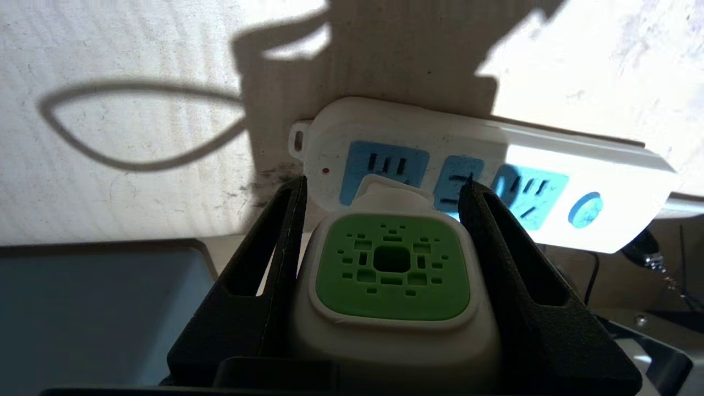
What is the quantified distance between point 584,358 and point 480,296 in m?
0.02

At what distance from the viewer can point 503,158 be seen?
0.500 feet

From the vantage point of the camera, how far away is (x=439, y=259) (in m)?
0.09

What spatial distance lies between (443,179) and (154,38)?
0.453 ft

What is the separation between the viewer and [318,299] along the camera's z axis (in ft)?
0.26

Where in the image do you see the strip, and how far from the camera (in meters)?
(494,175), 0.157 meters

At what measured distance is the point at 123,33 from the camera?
150 mm

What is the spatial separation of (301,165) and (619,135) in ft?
0.53

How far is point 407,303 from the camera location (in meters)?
0.08

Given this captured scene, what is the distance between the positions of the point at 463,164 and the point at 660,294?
1.369 feet

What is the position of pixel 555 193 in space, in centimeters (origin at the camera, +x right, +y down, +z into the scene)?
(9.3, -0.4, 16.3)

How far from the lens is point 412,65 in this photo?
15.7 centimetres

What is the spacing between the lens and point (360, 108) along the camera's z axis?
15.4 centimetres

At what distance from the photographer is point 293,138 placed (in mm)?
175

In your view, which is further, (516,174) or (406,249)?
(516,174)

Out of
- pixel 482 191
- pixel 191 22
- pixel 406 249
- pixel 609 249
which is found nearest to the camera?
pixel 406 249

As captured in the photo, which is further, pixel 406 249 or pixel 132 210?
pixel 132 210

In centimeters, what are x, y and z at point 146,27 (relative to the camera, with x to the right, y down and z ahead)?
(-8.7, -7.3, 14.8)
